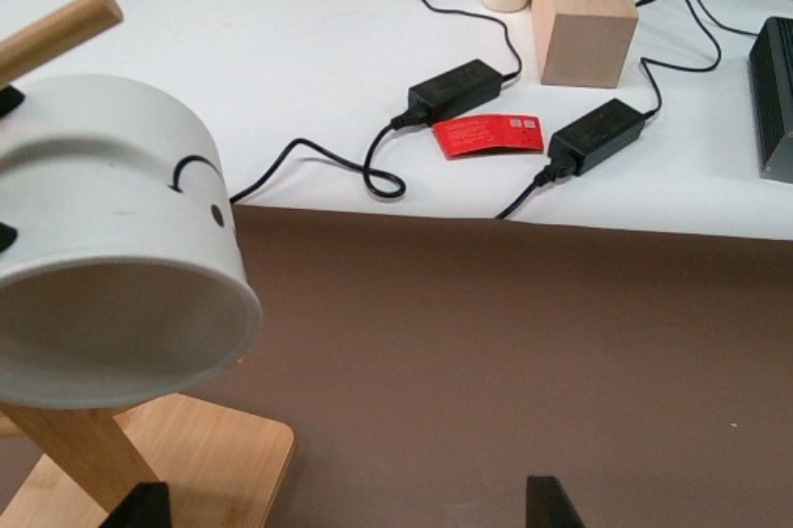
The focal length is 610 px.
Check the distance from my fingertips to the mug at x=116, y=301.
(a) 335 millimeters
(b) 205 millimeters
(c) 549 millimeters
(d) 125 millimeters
d
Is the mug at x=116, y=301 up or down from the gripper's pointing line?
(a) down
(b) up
b
